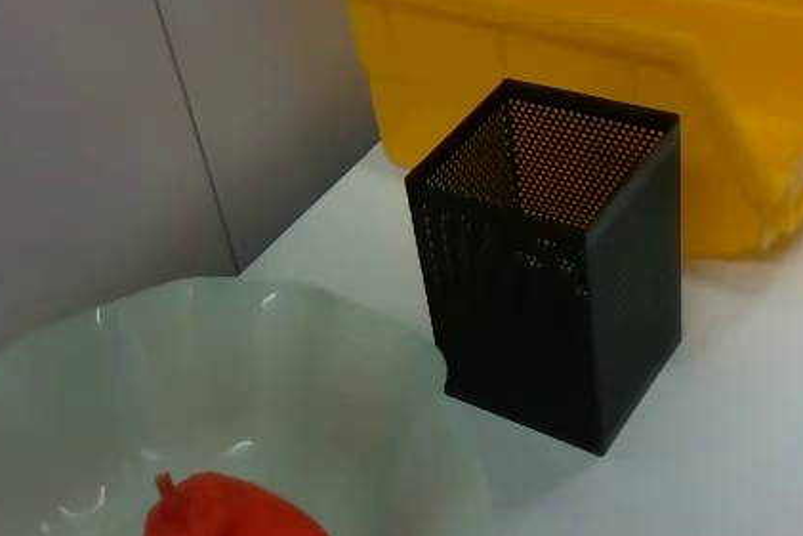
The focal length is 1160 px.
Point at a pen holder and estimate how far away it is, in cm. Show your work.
Location: (580, 161)
Edge pixels: (543, 86), (543, 432)
Size in pixels = 432 - 86 = 346 px
Physical size ≈ 12.9 cm
Depth = focal length · physical size / size in pixels = 1160 · 12.9 / 346 = 43.2 cm
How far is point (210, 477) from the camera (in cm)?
36.5
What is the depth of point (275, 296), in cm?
45.1
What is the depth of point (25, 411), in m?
0.439
